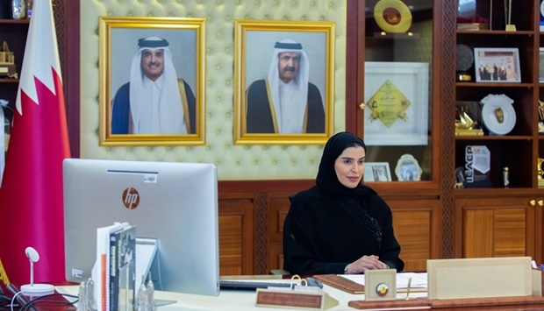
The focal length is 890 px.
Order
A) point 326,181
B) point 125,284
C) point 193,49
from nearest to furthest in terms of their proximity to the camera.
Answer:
point 125,284 → point 326,181 → point 193,49

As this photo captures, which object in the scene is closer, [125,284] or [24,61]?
[125,284]

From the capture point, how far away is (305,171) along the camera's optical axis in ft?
16.1

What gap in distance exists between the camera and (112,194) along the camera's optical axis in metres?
2.54

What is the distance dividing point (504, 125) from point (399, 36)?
86cm

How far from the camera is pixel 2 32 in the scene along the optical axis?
471 cm

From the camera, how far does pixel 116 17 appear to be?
459cm

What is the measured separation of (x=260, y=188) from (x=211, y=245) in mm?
2372

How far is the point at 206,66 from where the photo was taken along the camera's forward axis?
4.74 meters

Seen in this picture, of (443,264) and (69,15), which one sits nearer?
(443,264)

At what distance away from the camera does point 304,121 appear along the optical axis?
4906 millimetres

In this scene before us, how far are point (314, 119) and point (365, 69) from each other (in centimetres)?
42

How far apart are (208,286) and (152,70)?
7.80 feet

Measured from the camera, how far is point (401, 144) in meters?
5.12

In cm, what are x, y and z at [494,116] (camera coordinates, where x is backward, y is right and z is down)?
(-531, 133, -24)

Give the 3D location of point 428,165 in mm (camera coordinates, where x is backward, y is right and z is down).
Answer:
(-5113, 904, 56)

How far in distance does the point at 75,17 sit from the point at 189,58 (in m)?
0.63

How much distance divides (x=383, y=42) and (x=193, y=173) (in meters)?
2.81

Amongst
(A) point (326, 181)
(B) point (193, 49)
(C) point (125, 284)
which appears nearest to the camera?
(C) point (125, 284)

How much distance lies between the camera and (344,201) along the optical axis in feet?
12.9

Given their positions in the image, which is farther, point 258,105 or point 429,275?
point 258,105

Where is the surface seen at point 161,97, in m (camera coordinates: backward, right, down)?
(-4.71, -0.59, -0.31)

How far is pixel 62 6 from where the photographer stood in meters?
4.50
